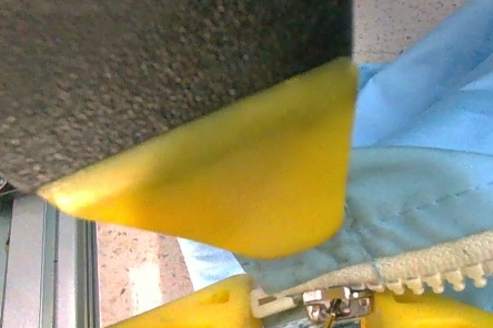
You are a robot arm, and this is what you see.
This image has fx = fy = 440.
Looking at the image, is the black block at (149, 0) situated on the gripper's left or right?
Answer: left
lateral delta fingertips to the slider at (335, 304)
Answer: right 0.4cm
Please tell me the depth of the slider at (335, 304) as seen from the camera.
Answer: 7.9cm
